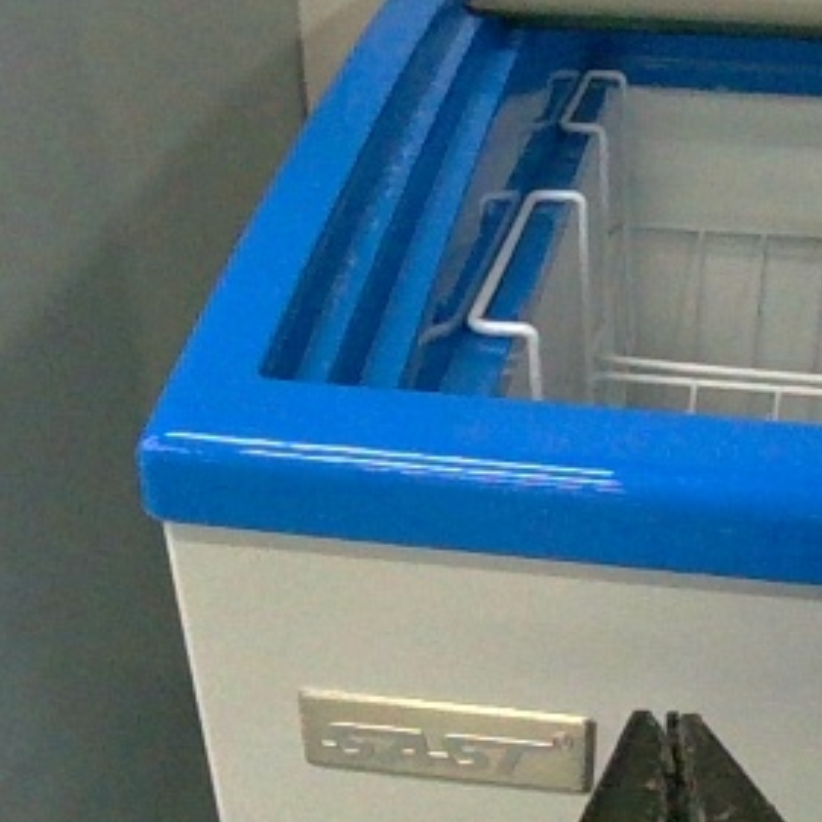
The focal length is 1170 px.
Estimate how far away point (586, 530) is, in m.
0.249
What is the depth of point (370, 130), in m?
0.349
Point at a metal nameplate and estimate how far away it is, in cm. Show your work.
Position in the image: (507, 747)
Edges: (302, 727), (593, 756)
Apparent size = √((593 − 302)² + (756 − 727)²) = 292 px
True size ≈ 7.4 cm
Distance from the camera = focal length × true size ÷ apparent size = 1170 × 7.4 ÷ 292 = 29.7 cm
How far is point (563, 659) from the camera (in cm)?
27.1
